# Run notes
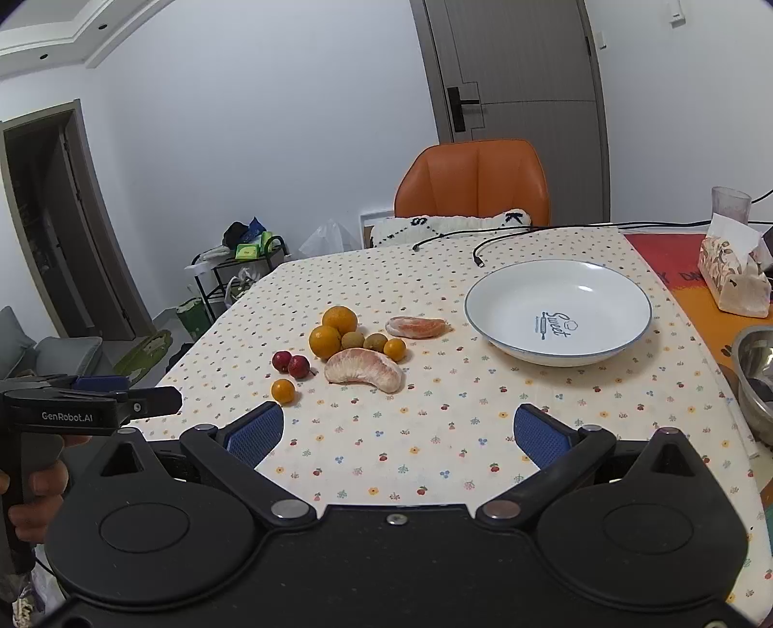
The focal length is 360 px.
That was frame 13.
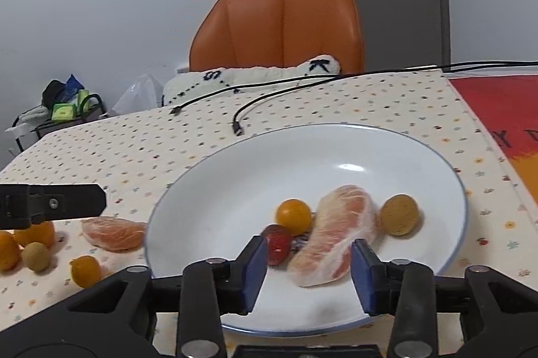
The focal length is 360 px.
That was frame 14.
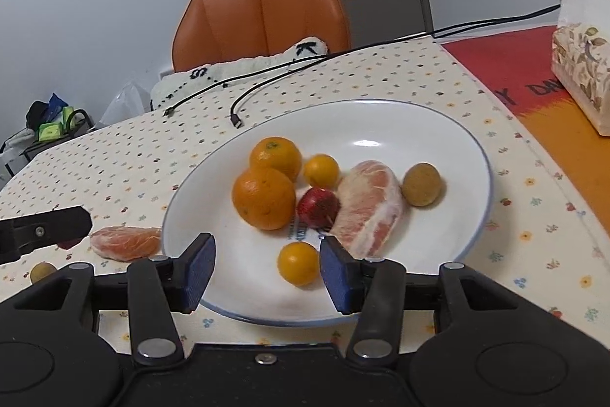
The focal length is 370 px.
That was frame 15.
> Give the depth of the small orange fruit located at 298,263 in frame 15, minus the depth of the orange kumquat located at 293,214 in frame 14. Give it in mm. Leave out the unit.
-45
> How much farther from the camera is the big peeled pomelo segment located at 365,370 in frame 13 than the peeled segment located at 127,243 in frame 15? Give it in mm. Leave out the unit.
104
